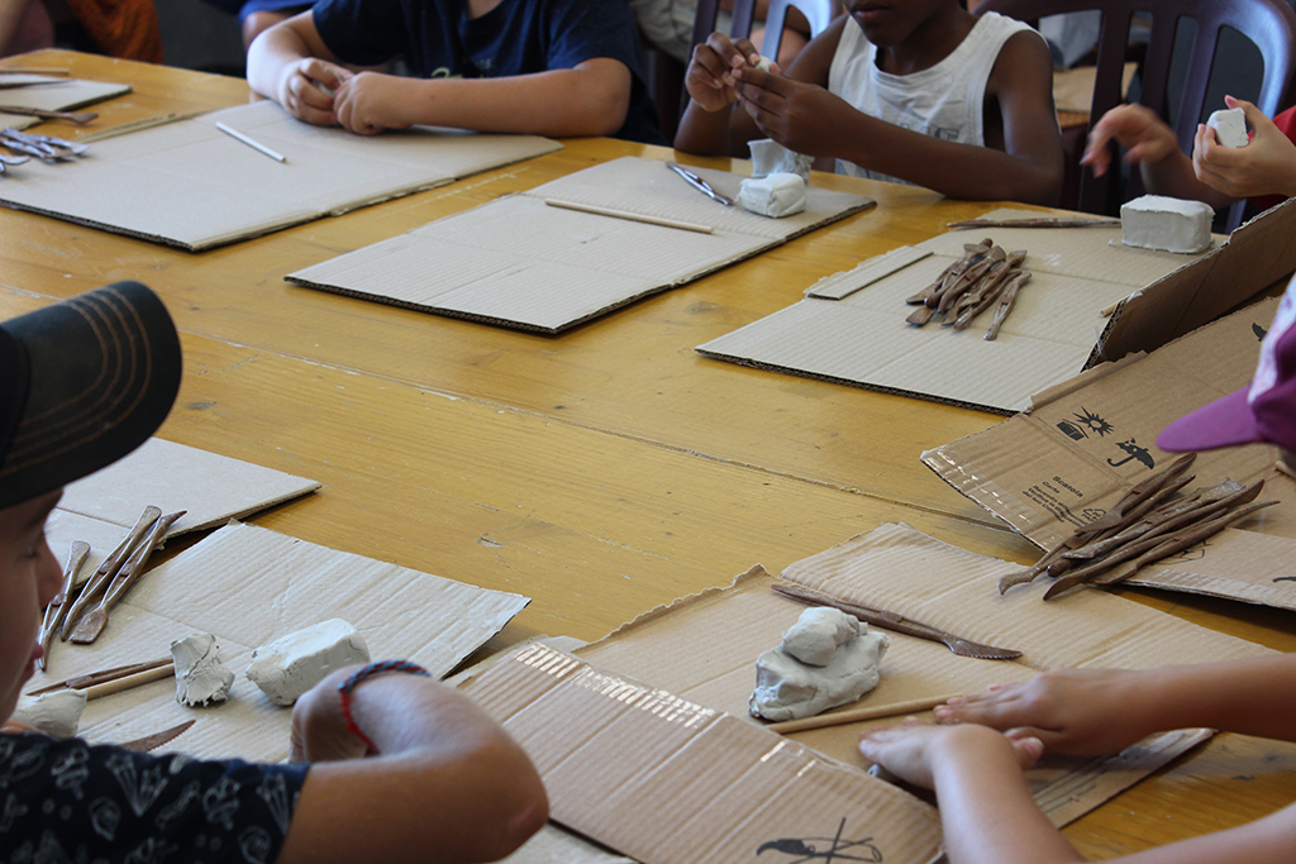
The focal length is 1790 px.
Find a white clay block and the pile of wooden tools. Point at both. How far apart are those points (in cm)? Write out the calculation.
White clay block: at (815, 682), depth ≈ 115.6 cm
Pile of wooden tools: at (1142, 529), depth ≈ 133.6 cm
Offset in the image plane ≈ 27.5 cm
Depth offset = 133.6 - 115.6 = 18.0 cm
Straight-line distance = sqrt(offset in the image plane^2 + depth offset^2) = sqrt(27.5^2 + 18.0^2) = 32.9 cm
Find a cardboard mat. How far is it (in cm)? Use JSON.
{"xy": [568, 246], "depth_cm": 198.4}
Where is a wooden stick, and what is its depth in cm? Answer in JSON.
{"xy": [861, 714], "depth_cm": 116.0}
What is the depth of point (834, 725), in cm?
115.7
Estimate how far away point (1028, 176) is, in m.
2.191
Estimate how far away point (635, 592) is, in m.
1.294
